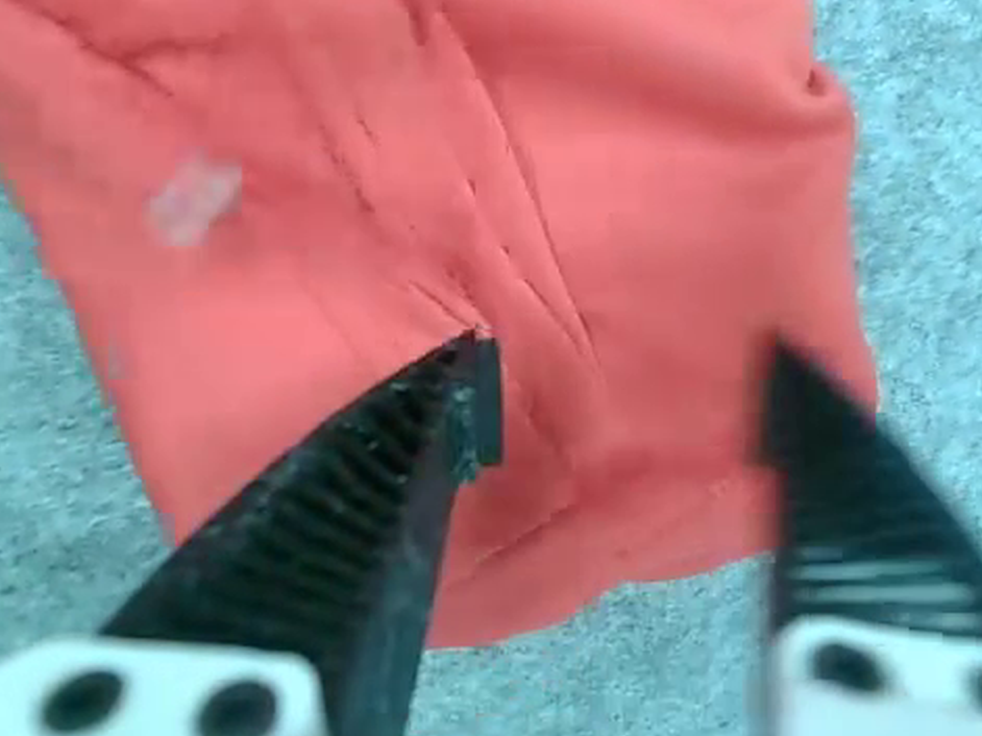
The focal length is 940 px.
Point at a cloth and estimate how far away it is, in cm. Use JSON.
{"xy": [370, 53], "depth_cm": 13.8}
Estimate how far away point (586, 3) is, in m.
0.14
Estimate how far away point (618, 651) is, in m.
0.22
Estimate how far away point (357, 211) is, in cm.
14.7
